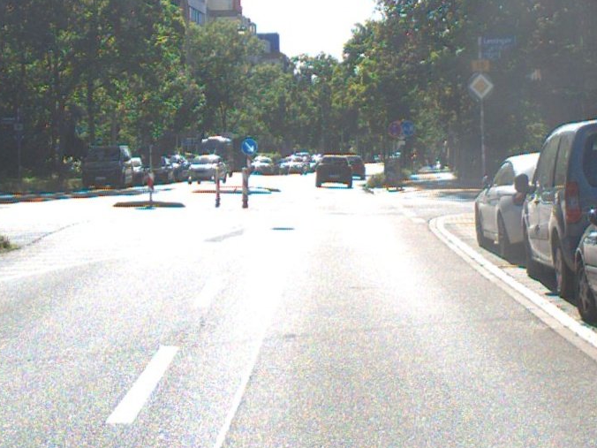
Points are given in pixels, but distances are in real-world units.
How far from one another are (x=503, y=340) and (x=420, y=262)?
8023mm

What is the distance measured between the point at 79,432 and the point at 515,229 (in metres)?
12.9

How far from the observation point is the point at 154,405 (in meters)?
8.85

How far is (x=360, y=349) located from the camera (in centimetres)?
1132

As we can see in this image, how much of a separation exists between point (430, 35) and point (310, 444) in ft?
208

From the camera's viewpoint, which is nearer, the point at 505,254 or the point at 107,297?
the point at 107,297

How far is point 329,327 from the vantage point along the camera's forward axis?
1265 cm

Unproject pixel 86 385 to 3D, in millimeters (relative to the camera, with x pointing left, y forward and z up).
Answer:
(1414, 9583, -1022)

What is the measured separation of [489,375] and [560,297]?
18.1ft

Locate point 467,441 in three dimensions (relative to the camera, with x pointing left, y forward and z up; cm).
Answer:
(-91, 774, -111)

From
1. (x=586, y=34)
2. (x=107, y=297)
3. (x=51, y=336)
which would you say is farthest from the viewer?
(x=586, y=34)

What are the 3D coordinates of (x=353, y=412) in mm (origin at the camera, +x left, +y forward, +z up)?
(-332, 8643, -1079)

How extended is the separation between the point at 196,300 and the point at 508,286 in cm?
392

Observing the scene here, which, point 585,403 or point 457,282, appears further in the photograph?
point 457,282

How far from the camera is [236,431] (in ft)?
26.1

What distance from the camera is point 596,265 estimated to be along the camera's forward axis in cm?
1273

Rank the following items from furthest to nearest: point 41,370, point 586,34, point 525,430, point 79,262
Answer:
point 586,34
point 79,262
point 41,370
point 525,430

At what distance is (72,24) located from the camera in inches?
2625

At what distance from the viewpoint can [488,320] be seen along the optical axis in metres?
13.2

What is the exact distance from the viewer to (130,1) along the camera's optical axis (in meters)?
65.2

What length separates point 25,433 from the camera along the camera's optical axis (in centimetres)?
793

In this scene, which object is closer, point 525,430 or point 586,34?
point 525,430

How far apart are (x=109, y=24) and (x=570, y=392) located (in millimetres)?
55871
